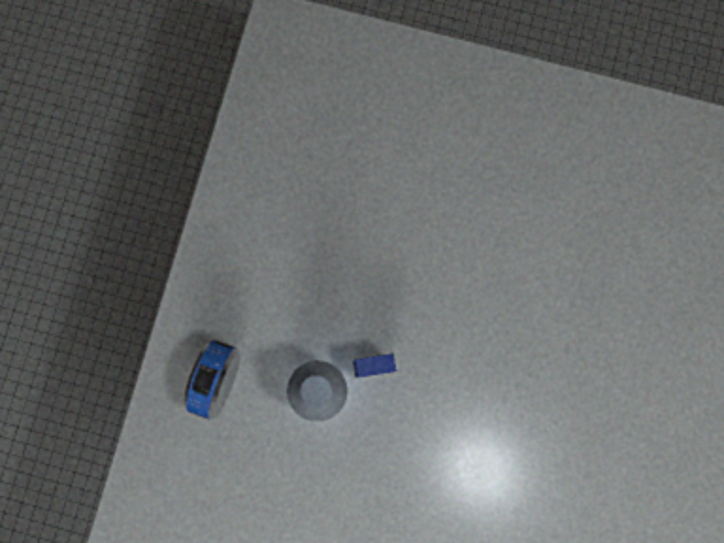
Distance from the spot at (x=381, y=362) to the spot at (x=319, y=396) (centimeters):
9.7 cm
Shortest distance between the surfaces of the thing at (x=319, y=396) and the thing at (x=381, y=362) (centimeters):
1.3 cm
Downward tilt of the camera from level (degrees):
79°
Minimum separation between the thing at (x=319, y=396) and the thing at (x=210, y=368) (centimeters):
6.7 cm
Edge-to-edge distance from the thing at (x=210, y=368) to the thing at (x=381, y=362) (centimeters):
12.9 cm
